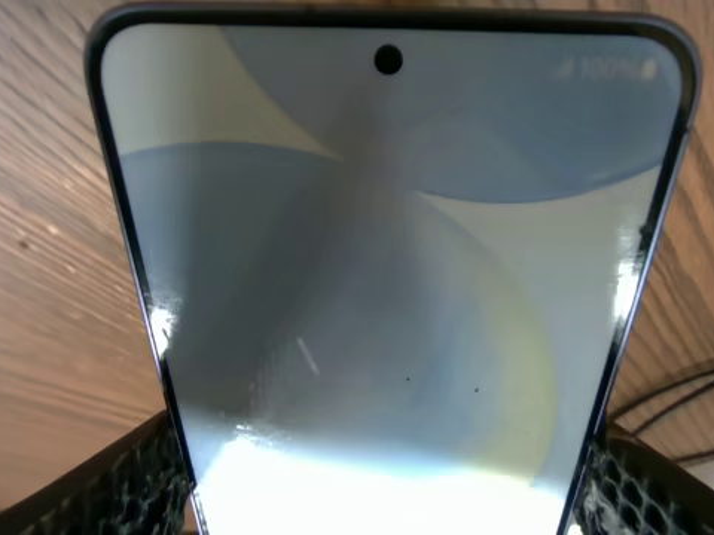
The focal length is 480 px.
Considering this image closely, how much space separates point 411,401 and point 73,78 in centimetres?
12.0

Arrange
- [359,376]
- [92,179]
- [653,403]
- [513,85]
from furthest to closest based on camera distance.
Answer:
[653,403] > [92,179] > [359,376] > [513,85]

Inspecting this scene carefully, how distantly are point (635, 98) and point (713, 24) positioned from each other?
0.10m

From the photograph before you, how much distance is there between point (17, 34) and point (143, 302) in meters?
0.09

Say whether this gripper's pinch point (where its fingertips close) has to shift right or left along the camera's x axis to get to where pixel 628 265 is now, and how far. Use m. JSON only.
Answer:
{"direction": "right", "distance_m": 0.032}

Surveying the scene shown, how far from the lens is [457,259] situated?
0.07 metres

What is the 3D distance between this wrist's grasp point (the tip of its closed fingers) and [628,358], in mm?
220

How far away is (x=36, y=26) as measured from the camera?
120mm

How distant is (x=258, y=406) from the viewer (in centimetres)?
8.4

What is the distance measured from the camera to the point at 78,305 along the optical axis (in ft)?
0.65

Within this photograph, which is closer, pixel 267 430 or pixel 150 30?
pixel 150 30

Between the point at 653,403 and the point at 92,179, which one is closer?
the point at 92,179

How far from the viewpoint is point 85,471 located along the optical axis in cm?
7.1

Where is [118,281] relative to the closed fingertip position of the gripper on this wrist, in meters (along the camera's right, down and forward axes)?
(-0.096, -0.029, 0.094)

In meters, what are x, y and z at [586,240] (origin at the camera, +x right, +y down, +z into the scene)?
(0.032, -0.004, 0.064)

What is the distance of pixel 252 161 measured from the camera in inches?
2.57

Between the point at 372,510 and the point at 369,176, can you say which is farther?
the point at 372,510

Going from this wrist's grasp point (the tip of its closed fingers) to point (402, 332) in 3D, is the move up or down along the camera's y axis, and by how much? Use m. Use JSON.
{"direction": "up", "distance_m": 0.024}

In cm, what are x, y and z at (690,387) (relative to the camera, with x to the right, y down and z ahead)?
(21.4, 7.7, 29.2)

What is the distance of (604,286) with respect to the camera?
66mm

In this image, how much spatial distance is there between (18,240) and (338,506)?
146mm

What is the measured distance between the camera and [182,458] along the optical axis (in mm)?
90

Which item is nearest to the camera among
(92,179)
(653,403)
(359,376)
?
(359,376)

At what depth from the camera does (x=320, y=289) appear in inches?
2.86

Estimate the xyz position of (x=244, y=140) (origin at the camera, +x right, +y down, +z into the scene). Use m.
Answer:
(-0.014, -0.017, 0.064)

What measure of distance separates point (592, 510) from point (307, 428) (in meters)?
0.05

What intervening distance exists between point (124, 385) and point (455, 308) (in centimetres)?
22.3
